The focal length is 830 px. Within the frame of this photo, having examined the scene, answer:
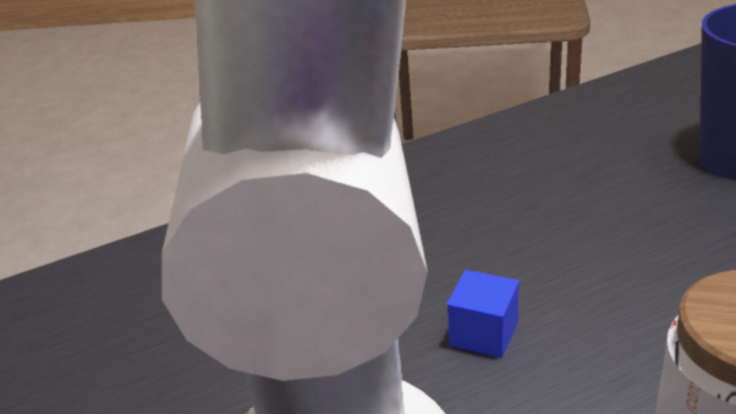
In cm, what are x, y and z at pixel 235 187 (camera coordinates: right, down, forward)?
(-4.2, -0.6, 26.2)

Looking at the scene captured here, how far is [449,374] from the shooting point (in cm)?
49.8

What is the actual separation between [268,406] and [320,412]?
2.5 cm

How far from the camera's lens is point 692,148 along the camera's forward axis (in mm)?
680

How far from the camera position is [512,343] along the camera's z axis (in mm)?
515

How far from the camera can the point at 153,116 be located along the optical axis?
2.532 metres

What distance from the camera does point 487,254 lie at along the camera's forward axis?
1.938ft

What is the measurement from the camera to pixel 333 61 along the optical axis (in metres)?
0.259

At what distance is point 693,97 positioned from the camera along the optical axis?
29.46 inches

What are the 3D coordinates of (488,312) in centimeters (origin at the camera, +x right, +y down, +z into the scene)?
(7.1, 6.2, 49.1)

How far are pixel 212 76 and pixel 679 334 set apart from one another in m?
0.227

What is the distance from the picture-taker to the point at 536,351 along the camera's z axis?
50.8cm
